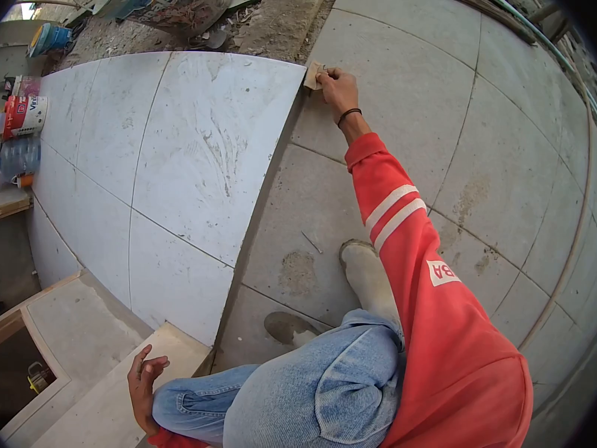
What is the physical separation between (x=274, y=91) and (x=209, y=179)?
251mm

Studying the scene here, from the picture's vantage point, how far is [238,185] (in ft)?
1.628

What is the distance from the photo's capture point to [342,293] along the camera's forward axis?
56.8cm

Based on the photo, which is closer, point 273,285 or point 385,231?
point 385,231

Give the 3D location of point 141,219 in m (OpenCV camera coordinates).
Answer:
(-0.494, -0.019, 0.603)

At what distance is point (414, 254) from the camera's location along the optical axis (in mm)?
271

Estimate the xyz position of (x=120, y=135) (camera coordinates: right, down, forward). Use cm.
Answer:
(-58.5, -30.1, 54.7)

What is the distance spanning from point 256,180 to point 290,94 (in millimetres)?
200

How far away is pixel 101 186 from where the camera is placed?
62.9 centimetres

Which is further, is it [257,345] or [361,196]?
[257,345]

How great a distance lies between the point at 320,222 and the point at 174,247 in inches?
16.47

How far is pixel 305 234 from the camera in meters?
0.545

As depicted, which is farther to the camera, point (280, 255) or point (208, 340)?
point (208, 340)

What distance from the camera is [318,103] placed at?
463mm

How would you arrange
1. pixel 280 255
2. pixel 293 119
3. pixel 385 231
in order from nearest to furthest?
1. pixel 385 231
2. pixel 293 119
3. pixel 280 255

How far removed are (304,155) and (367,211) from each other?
0.224m

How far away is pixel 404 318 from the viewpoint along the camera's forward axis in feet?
0.794

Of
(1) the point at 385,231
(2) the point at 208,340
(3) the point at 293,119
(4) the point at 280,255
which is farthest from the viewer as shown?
(2) the point at 208,340

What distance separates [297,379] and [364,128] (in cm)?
36.2

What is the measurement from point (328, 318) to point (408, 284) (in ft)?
1.287

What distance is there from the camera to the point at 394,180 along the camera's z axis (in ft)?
1.071

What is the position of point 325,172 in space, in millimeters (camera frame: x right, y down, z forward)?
(60, -116, 504)

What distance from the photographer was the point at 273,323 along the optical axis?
0.579 metres
